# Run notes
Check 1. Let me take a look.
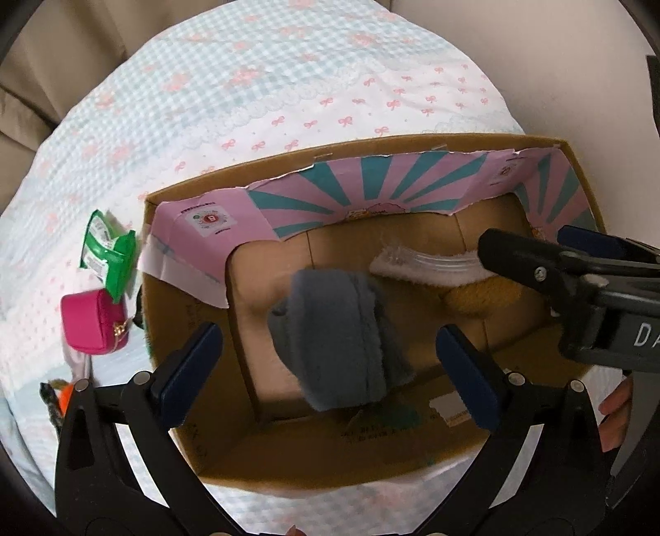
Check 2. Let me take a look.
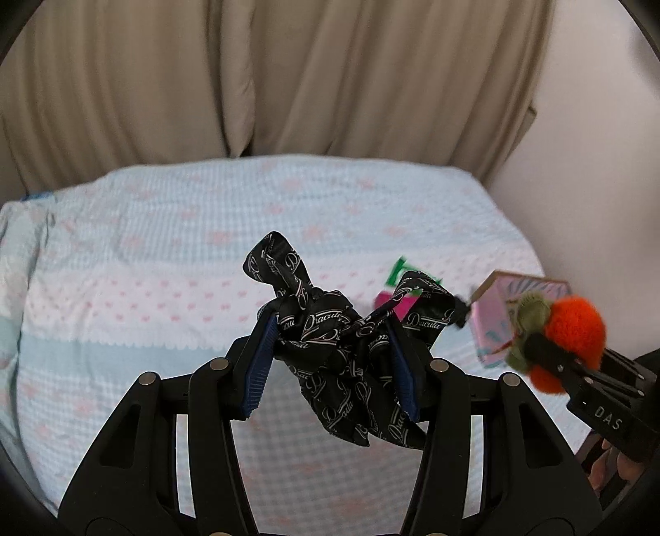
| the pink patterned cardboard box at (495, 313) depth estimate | 40.1cm |
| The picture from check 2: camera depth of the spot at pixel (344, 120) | 77.5cm |
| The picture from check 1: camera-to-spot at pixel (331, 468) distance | 9.5cm |
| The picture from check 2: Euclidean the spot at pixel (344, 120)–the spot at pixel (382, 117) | 12.9cm |
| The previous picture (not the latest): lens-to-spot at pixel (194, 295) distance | 14.9cm |
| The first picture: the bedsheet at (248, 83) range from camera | 26.1cm |
